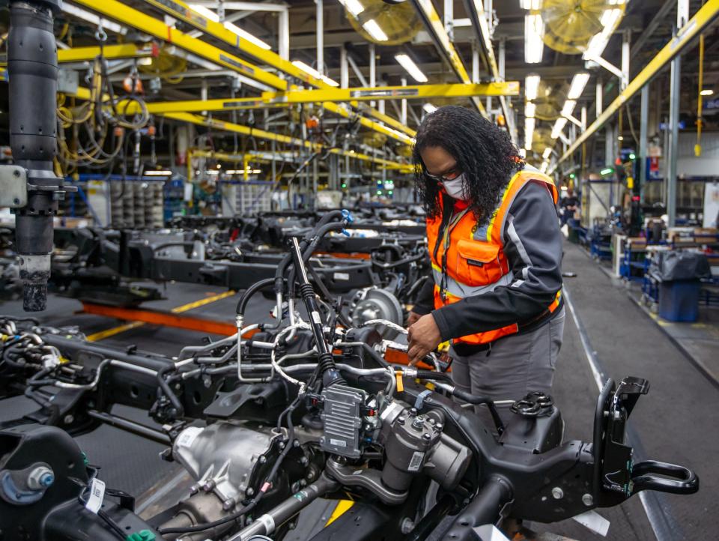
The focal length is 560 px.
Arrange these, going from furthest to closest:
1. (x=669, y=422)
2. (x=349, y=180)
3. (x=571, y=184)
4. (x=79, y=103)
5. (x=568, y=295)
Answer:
(x=571, y=184) → (x=349, y=180) → (x=79, y=103) → (x=568, y=295) → (x=669, y=422)

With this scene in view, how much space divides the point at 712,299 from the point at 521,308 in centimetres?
752

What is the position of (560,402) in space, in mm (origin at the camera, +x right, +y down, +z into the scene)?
(1490, 974, 4145)

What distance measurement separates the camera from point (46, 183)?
1755mm

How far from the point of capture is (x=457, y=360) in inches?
91.7

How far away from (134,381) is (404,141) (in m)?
14.1

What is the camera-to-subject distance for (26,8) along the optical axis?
172 centimetres

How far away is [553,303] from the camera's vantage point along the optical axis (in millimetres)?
2072

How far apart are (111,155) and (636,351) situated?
5721mm

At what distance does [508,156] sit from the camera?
2047mm

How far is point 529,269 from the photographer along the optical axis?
5.98 ft

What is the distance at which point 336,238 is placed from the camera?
274 inches

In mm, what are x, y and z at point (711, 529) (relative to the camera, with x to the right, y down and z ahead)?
(1573, 1158, 2502)

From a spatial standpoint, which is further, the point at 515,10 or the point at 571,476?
the point at 515,10

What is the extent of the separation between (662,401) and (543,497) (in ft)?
10.2

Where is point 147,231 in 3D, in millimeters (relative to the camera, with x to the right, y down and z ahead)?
(-2746, -501, 7258)

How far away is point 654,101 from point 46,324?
14109 millimetres

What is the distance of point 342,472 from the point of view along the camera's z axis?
1.76 metres

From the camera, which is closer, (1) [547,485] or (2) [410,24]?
(1) [547,485]

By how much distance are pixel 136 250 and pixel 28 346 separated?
257 cm

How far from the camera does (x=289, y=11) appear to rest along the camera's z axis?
9477 mm

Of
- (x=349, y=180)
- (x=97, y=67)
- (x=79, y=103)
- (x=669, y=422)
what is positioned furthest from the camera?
(x=349, y=180)

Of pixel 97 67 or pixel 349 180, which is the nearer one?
pixel 97 67
